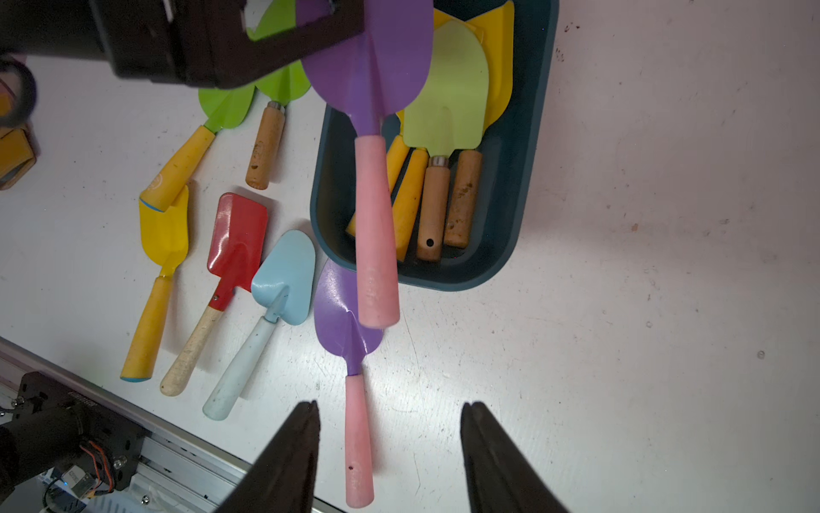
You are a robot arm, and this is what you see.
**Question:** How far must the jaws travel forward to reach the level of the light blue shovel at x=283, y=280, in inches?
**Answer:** 7.8 in or so.

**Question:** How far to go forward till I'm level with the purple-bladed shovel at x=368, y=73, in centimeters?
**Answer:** It's 12.3 cm.

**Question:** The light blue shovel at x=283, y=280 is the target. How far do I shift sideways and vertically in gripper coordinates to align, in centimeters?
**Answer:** To line the gripper up with the light blue shovel at x=283, y=280 in its own frame, it should move 12.2 cm to the left and 6.9 cm down.

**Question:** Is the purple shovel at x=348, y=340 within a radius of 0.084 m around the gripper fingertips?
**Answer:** no

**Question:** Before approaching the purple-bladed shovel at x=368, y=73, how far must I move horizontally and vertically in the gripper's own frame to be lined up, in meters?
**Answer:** Move 0.017 m to the left and 0.101 m up.

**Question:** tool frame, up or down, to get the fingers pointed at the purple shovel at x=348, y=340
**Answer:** In the gripper frame, pointing straight at the purple shovel at x=348, y=340 requires the gripper to move down.

